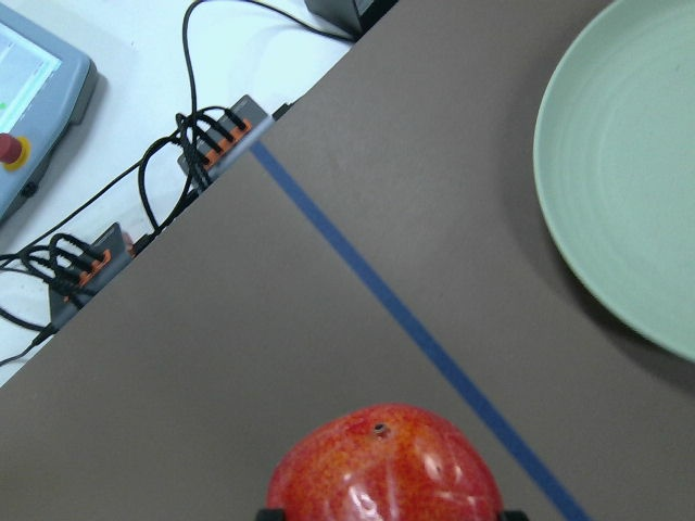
<question>Depth of the spot at (607, 478) from the viewer?</question>
<answer>0.26 m.</answer>
<question>camera to the spot at (472, 323) distance pls</question>
<answer>0.30 m.</answer>
<question>Depth reading at the spot at (228, 204)?</question>
<answer>0.36 m.</answer>
<question>what depth is the spot at (13, 382) at</question>
<answer>0.36 m.</answer>
<question>What's the distance from my viewpoint to the spot at (242, 246)?</question>
<answer>0.34 m.</answer>
